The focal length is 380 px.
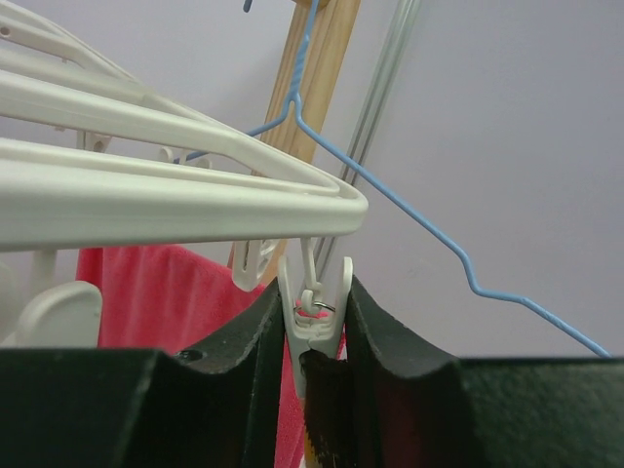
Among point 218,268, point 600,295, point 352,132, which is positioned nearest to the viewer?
point 218,268

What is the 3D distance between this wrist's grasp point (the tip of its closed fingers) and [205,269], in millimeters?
151

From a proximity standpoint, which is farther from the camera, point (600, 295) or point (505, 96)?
point (505, 96)

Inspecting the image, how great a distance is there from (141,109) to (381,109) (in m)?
0.643

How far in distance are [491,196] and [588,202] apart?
0.417 feet

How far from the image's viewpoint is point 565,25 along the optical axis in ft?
1.709

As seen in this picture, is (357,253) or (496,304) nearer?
(496,304)

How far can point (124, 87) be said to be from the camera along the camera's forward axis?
228 mm

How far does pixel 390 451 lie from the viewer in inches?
2.51

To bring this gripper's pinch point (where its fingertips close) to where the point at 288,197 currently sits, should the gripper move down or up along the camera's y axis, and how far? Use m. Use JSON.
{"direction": "up", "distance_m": 0.029}

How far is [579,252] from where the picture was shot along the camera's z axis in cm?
50.5

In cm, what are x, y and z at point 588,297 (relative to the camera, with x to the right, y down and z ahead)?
(35.7, 8.2, 49.7)

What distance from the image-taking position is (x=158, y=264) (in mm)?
297

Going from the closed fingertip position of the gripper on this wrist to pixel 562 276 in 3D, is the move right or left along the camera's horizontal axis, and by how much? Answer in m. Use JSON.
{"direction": "right", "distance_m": 0.338}

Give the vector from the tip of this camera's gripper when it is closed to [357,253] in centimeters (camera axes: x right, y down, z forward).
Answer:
(8.3, 1.9, 63.2)

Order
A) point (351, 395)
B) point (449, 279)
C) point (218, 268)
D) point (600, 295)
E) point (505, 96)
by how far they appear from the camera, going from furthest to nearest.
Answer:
point (449, 279) → point (505, 96) → point (600, 295) → point (218, 268) → point (351, 395)

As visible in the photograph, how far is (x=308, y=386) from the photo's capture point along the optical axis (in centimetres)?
12.1

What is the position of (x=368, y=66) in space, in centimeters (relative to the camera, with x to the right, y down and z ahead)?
(9.7, -32.2, 72.5)

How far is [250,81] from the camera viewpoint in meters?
0.574

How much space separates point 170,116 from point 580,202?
53.4 centimetres

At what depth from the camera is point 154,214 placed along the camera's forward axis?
72 mm

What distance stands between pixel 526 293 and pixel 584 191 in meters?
0.161

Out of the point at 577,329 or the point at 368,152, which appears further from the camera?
the point at 368,152

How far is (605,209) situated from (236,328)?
555 millimetres

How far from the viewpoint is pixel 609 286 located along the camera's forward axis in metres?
0.481

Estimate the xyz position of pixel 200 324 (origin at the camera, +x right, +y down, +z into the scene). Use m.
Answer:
(-0.087, 0.066, 0.283)

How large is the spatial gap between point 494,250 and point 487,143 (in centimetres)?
16.6
